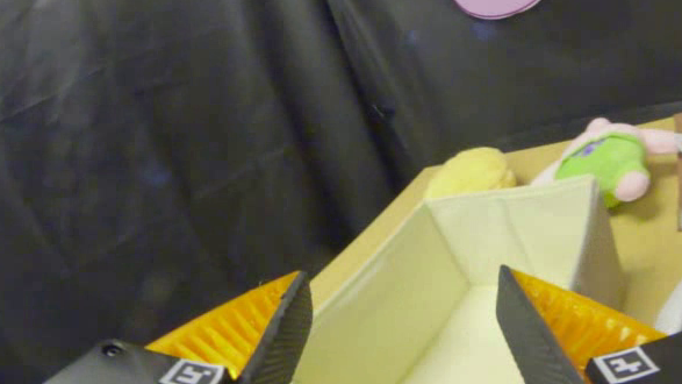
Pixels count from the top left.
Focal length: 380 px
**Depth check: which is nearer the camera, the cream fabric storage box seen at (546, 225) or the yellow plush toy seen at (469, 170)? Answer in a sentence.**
Looking at the cream fabric storage box seen at (546, 225) and the yellow plush toy seen at (469, 170), what sits nearer the lens is the cream fabric storage box.

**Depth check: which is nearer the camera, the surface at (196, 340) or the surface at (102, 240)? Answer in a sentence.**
Looking at the surface at (196, 340) and the surface at (102, 240), what sits nearer the lens is the surface at (196, 340).

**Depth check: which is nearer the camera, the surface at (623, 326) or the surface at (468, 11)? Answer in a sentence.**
Looking at the surface at (623, 326) and the surface at (468, 11), what sits nearer the lens is the surface at (623, 326).

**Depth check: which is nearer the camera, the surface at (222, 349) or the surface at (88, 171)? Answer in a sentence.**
Looking at the surface at (222, 349) and the surface at (88, 171), what sits nearer the lens is the surface at (222, 349).

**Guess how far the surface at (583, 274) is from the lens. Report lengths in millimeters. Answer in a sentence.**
Relative to the camera, the surface at (583, 274) sits at a depth of 201mm.

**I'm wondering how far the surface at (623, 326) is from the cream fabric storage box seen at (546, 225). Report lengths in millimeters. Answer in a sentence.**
The Euclidean distance from the cream fabric storage box seen at (546, 225) to the surface at (623, 326) measures 251mm.

